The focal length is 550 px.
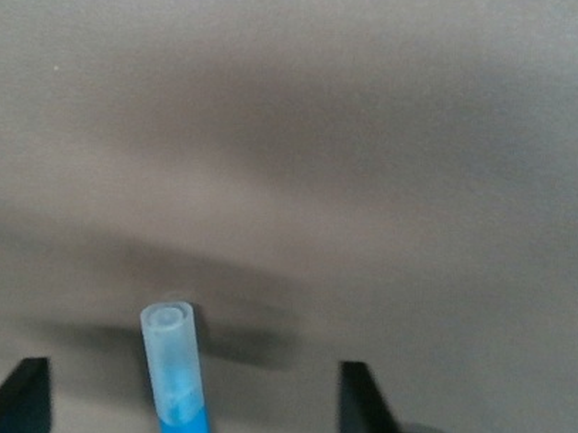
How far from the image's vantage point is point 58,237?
0.152m

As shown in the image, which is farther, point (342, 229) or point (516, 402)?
point (516, 402)

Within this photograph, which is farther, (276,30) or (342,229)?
(342,229)

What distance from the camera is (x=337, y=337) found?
16.9 centimetres

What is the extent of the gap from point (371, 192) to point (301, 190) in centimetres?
1.9

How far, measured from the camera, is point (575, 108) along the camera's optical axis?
144 millimetres

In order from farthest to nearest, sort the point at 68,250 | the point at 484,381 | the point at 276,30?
the point at 484,381 > the point at 68,250 > the point at 276,30

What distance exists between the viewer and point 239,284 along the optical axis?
0.161m

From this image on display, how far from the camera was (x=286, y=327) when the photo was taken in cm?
16.7

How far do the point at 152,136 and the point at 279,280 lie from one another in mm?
54

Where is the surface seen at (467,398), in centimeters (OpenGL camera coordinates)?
(5.5, -5.6, -18.0)

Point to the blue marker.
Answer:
(181, 413)

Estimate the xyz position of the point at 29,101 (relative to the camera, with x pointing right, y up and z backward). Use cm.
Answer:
(-6.8, 3.0, -13.6)

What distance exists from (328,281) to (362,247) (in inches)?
0.56

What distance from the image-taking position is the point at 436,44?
0.136 m

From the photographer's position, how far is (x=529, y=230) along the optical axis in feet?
0.517

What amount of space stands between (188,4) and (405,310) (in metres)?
0.105

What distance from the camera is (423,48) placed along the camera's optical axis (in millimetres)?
136
